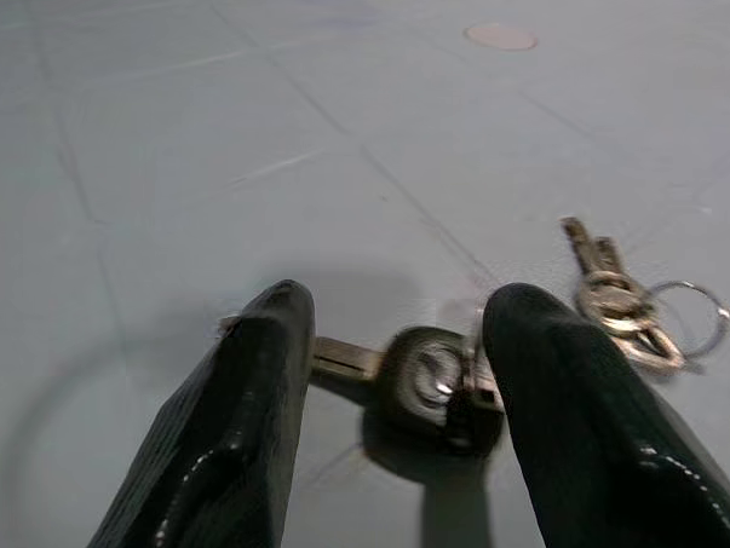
Q: camera to pixel [620, 177] longer than camera to pixel [174, 261]?
A. Yes B. No
A: A
Q: Can you tell if pixel [167, 189] is more than 7.7 centimetres away from the camera?
A. Yes B. No
A: A
Q: Which is the more distant of pixel [179, 82] and pixel [720, 252]?
A. pixel [179, 82] B. pixel [720, 252]
A: A
Q: Need depth of pixel [394, 257] from the camera.
A. 15.3 centimetres B. 4.8 centimetres C. 2.7 centimetres D. 8.5 centimetres
A: A
Q: Could you estimate how far pixel [164, 468] is from the camera?
A. 5.7 centimetres B. 10.4 centimetres
A: A
